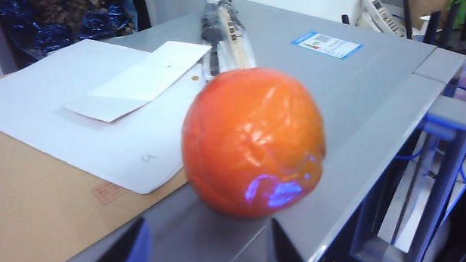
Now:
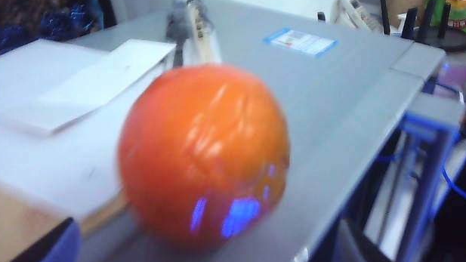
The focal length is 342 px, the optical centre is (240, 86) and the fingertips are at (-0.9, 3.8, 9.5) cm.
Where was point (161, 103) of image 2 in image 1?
[219, 101]
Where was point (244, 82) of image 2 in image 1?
[289, 85]
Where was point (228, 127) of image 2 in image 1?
[277, 122]
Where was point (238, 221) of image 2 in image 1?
[283, 199]
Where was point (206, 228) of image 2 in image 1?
[257, 203]
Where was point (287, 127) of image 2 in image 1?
[323, 124]
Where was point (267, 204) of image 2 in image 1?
[307, 187]
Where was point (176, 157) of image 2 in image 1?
[235, 146]
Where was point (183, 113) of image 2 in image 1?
[239, 110]
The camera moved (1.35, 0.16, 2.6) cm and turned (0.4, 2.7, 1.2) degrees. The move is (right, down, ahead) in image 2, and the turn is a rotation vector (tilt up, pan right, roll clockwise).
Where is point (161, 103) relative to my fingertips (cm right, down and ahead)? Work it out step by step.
Same point in image 1: (219, 101)
Lens distortion: small
Corrected for the turn = (219, 101) rotated by (-0.4, -2.7, -1.2) degrees = (203, 104)
Parallax in x = 203 − 161 = 42 px
Pixels from centre = 203 − 240 = -37 px
Depth = (focal length × move right − pixels from centre × move ahead) / parallax = (342 × 1.35 − (-37) × 2.6) / 42 = (461.7 − (-96.2)) / 42 = 557.9 / 42 = 13.3 cm
Right of the camera = (x − centre x) × depth / focal length = (161 − 240) × 13.3 / 342 = -3.1 cm
Down from the camera = (y − centre y) × depth / focal length = (103 − 86) × 13.3 / 342 = 0.7 cm
From the fingertips = (right, down, depth) − fingertips = (-3.1, 0.7, 13.3) − (-0.9, 3.8, 9.5) = (-2.2, -3.1, 3.8) cm
Between the fingers? no
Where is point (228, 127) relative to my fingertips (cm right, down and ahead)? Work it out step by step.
Same point in image 1: (277, 122)
Lens distortion: small
Corrected for the turn = (277, 122) rotated by (-0.4, -2.7, -1.2) degrees = (262, 124)
Parallax in x = 262 − 228 = 34 px
Pixels from centre = 262 − 240 = 22 px
Depth = (focal length × move right − pixels from centre × move ahead) / parallax = (342 × 1.35 − 22 × 2.6) / 34 = (461.7 − 57.2) / 34 = 404.5 / 34 = 11.9 cm
Right of the camera = (x − centre x) × depth / focal length = (228 − 240) × 11.9 / 342 = -0.4 cm
Down from the camera = (y − centre y) × depth / focal length = (127 − 86) × 11.9 / 342 = 1.4 cm
From the fingertips = (right, down, depth) − fingertips = (-0.4, 1.4, 11.9) − (-0.9, 3.8, 9.5) = (0.5, -2.4, 2.4) cm
Between the fingers? no
